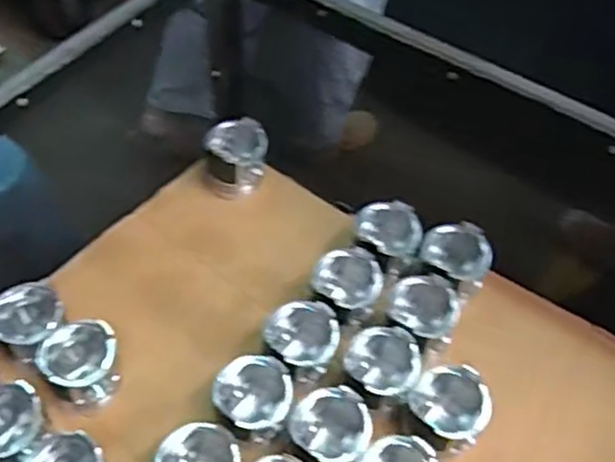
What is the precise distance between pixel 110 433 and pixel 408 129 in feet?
3.362

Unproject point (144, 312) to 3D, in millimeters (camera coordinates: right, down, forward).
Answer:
(-212, 105, 886)

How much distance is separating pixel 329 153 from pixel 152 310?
2.490 feet

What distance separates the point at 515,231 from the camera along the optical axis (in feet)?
5.069

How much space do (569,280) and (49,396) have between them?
1.085 m

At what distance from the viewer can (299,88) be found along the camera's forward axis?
1256 millimetres

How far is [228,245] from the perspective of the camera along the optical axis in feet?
3.139

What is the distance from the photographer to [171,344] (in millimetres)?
851

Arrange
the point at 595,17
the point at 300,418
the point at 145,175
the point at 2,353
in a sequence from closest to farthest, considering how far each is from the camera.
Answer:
the point at 300,418 → the point at 2,353 → the point at 595,17 → the point at 145,175

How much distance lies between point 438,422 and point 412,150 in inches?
35.56

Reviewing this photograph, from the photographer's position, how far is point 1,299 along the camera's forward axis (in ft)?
2.567

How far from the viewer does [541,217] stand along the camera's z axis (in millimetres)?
1508

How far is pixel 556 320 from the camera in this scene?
898 millimetres

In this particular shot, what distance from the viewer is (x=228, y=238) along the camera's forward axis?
962 millimetres

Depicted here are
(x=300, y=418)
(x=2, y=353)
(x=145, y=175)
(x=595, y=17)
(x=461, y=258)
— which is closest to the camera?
(x=300, y=418)

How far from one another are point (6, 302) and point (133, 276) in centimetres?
17.3

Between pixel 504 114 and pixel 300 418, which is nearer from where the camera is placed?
pixel 300 418

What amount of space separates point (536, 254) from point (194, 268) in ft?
2.873

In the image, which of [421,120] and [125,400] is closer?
[125,400]

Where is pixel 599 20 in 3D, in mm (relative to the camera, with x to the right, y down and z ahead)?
(534, -384, 1334)

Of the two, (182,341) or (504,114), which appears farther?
(504,114)

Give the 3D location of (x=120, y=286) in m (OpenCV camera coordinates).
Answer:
(-0.245, 0.072, 0.895)

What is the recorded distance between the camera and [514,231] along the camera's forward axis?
154.7cm
